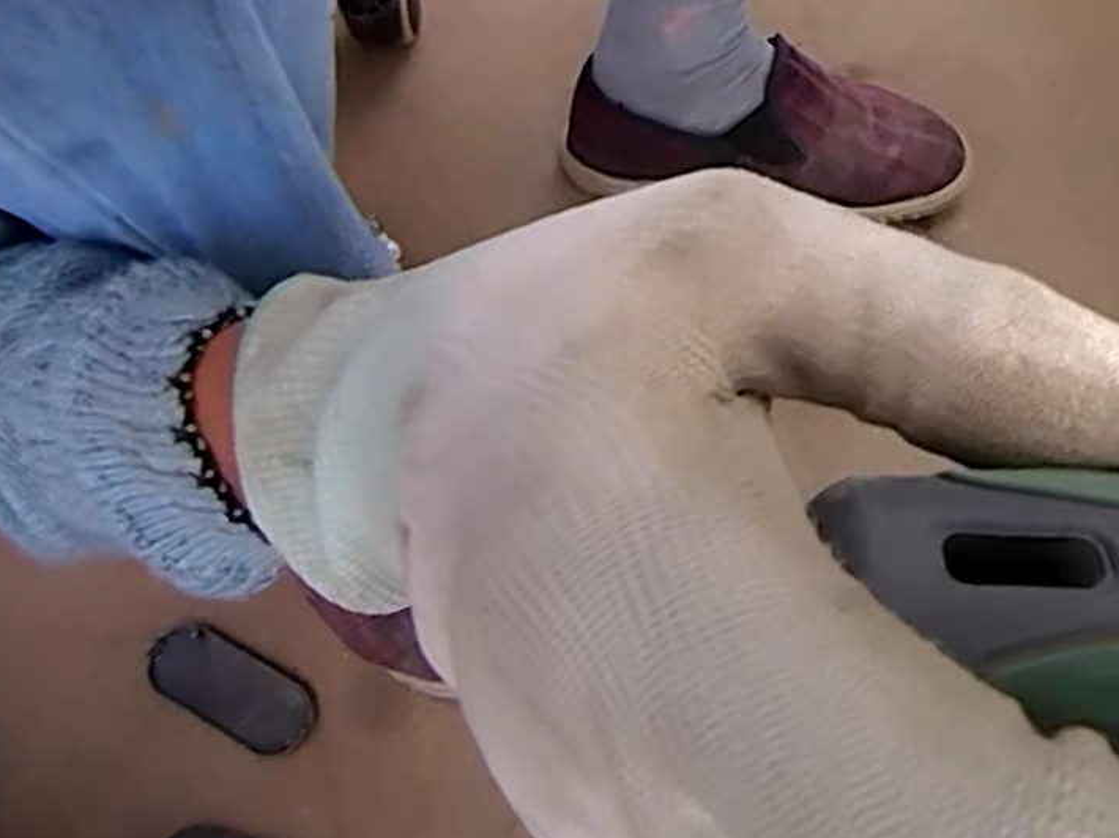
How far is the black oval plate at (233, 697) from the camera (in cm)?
43.1
